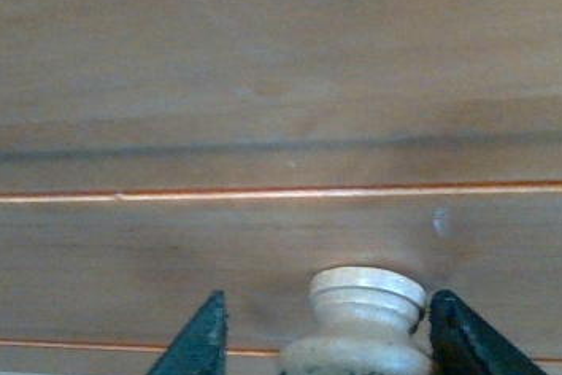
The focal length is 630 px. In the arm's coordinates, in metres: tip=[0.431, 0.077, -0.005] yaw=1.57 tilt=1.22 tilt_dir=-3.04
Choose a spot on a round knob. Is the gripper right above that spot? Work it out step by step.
Round knob: pixel (359, 366)
Where the gripper would land: (317, 305)
Gap right in the image ~ 0.006 m
Gap up in the image ~ -0.013 m
Image right, in the arm's axes = (cos(yaw), sin(yaw)) = (cos(1.57), sin(1.57)) = (0.001, 1.000)
Image up, in the arm's axes = (-sin(yaw), cos(yaw)) = (-1.000, 0.001)
Move = gap right * image right + gap up * image up = 0.006 * (0.001, 1.000) + (-0.013) * (-1.000, 0.001) = (0.013, 0.006) m
Target = tip + move = (0.431, 0.077) + (0.013, 0.006) = (0.444, 0.083) m
Length of the move = sqrt(0.013**2 + 0.006**2) = 0.014 m
Lined up (within 0.02 m)? 0.014 < 0.02, so yes
